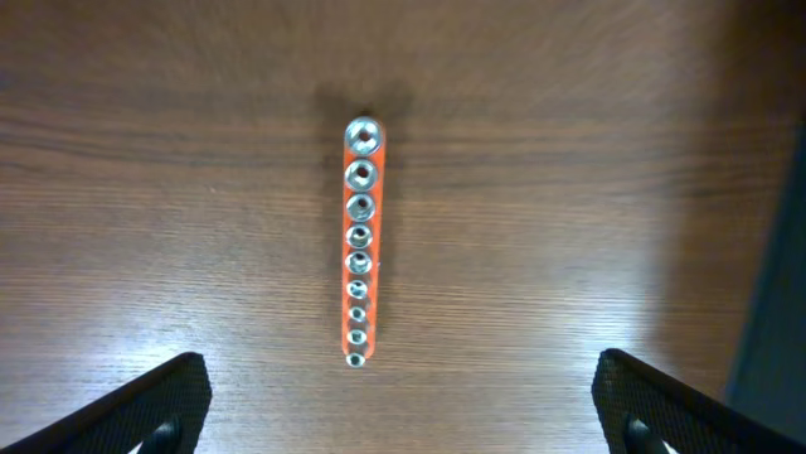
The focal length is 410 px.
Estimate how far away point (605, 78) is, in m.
0.186
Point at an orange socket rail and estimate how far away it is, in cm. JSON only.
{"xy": [365, 134], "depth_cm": 17.1}
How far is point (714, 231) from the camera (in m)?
0.205
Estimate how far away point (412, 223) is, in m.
0.202
